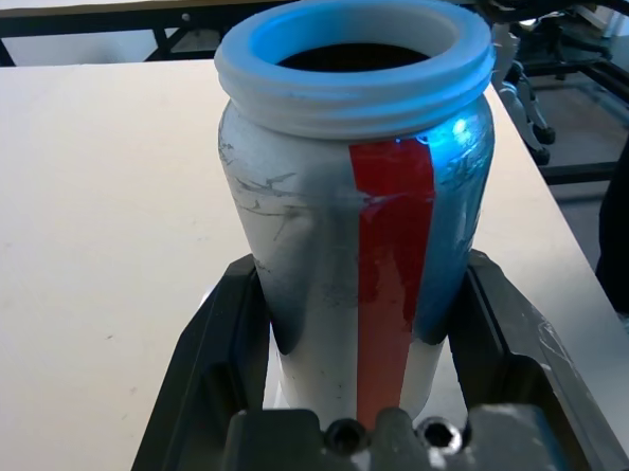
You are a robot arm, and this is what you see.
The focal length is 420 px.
The depth of the silvery bottle located at <315, 232> is 0.071 m.
The segment joining the silvery bottle located at <315, 232> and point <393, 102> has a length of 0.024 m.
Of point <302, 295> and point <393, 102>, the camera is farther from point <302, 295>.
The camera depth at point <346, 377> is 0.097 m.
Point <425, 22> appears at a camera distance of 0.076 m.
The camera's distance to point <424, 323> comes out to 0.090 m.
